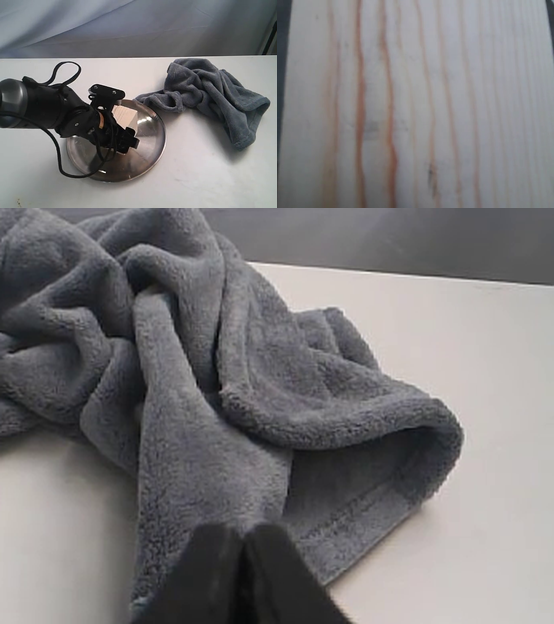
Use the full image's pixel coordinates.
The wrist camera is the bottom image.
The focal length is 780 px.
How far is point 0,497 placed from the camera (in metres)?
0.316

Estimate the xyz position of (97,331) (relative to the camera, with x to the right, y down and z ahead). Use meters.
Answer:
(-0.077, -0.037, 0.335)

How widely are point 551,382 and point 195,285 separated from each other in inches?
8.77

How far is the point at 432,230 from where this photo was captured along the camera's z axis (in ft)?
2.732

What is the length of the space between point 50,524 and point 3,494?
0.090 ft

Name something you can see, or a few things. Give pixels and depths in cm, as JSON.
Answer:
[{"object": "towel", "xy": [168, 339], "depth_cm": 30.5}]

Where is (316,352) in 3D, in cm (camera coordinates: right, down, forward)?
(1.7, -2.8, 34.3)

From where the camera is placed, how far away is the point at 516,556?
0.328 meters

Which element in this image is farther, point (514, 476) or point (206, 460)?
point (514, 476)

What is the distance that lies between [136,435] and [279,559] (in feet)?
0.731

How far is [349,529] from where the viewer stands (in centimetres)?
30.9

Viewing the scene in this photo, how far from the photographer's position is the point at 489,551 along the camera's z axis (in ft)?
1.078

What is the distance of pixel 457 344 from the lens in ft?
1.552

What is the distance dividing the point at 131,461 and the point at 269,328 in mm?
82

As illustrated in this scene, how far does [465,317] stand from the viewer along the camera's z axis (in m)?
0.503

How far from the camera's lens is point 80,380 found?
0.329 metres
